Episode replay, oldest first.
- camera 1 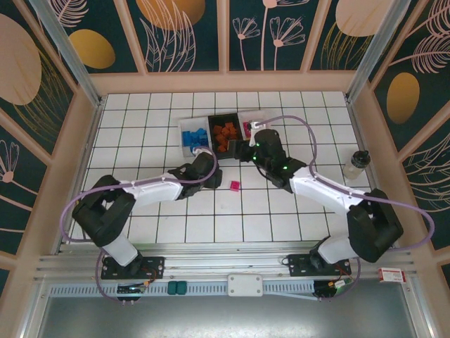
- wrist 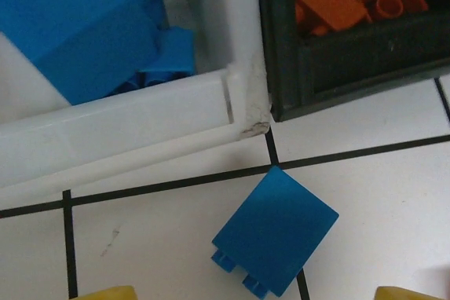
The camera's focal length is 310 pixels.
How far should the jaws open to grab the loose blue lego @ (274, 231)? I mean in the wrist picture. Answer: For the loose blue lego @ (274, 231), the width is 3.2 cm.
